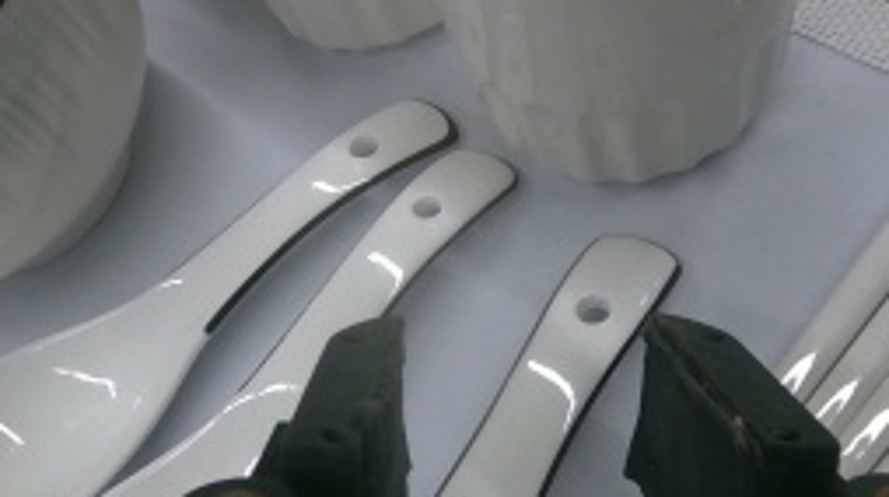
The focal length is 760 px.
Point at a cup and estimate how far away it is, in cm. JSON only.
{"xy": [617, 1], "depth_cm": 10.2}
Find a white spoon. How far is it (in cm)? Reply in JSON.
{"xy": [19, 442], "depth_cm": 15.2}
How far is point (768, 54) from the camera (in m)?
0.128
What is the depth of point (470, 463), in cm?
13.8
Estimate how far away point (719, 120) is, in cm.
13.4
